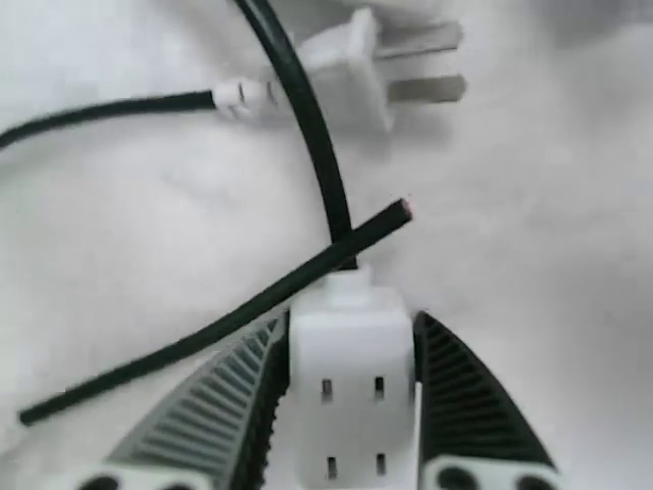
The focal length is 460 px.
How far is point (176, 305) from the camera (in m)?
0.135
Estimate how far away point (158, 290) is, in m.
0.133
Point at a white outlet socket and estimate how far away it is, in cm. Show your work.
Position in the image: (352, 404)
Endpoints: (289, 377), (415, 377)
Size in pixels = 415 - 289 = 126 px
Real size ~ 3.1 cm
Distance from the camera = focal length * real size / size in pixels = 460 * 3.1 / 126 = 11.3 cm
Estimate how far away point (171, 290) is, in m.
0.133
